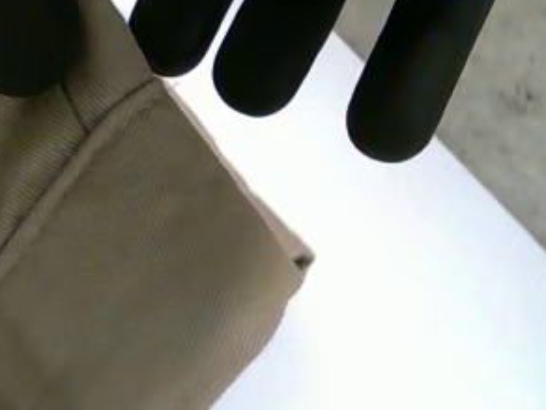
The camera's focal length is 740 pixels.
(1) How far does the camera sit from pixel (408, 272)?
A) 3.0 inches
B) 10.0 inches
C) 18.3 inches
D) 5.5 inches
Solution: C
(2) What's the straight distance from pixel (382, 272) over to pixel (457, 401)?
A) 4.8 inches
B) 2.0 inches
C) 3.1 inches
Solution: C
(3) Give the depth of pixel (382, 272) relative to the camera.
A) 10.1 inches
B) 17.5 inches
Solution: B
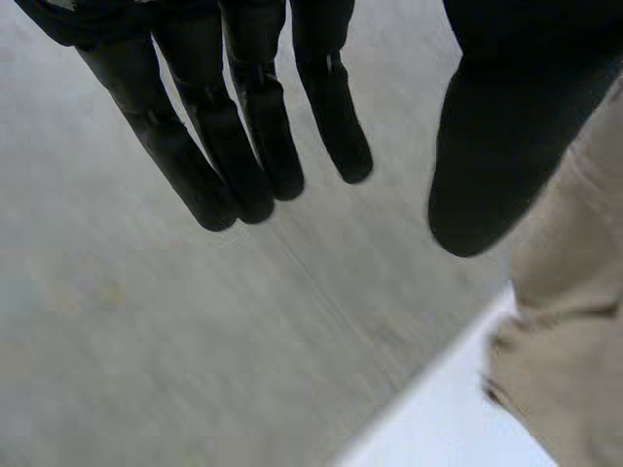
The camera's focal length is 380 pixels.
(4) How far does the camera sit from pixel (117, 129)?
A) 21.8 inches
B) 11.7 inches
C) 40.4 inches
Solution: A
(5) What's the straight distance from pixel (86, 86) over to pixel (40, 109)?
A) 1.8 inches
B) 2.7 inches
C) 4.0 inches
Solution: B
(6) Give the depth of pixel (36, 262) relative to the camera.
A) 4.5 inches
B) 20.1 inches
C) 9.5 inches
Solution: B
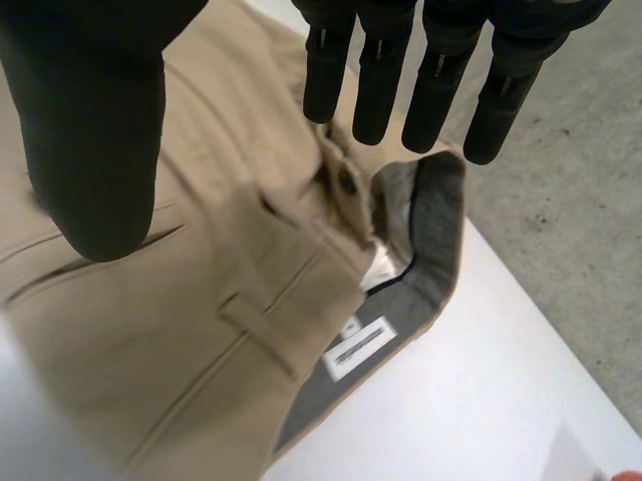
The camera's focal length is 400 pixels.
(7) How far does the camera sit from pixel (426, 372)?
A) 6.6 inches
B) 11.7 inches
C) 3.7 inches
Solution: B
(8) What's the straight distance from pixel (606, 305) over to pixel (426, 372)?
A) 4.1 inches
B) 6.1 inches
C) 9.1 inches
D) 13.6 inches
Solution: D
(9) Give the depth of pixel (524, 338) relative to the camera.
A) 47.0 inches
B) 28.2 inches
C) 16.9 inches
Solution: C
